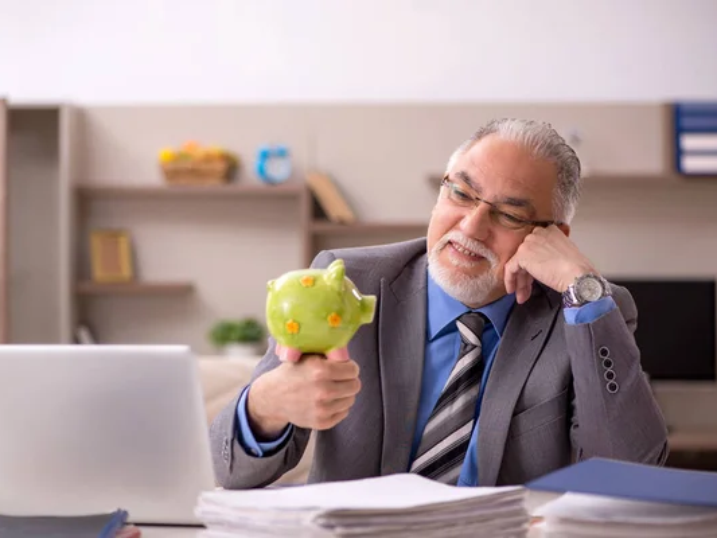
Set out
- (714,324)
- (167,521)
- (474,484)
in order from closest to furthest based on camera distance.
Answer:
1. (167,521)
2. (474,484)
3. (714,324)

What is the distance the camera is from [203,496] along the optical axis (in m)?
1.05

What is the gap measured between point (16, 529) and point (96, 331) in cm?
427

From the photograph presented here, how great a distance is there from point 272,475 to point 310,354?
35cm

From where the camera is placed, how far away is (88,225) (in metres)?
5.28

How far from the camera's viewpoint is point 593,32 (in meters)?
5.28

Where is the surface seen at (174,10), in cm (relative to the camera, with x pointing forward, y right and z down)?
(534, -97, -136)

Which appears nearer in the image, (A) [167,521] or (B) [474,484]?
(A) [167,521]

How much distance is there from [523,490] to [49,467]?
56 centimetres

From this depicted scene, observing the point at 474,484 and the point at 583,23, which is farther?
the point at 583,23

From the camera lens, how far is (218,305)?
5231 mm

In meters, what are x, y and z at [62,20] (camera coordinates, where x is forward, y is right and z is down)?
(5.39, -1.57, -1.32)

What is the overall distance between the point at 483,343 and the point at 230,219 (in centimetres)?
367

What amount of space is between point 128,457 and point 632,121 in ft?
14.6

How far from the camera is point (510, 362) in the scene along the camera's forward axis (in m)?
1.65

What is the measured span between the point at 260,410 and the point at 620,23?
446 centimetres

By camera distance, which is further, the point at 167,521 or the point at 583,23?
the point at 583,23

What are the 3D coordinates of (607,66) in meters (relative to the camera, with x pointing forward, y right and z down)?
(5.27, 1.29, -1.05)

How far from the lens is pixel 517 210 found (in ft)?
5.59

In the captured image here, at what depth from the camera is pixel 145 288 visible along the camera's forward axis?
16.7 ft

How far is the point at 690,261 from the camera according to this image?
522cm

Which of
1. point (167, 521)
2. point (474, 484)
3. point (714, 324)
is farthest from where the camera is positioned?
point (714, 324)

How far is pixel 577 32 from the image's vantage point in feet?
17.3
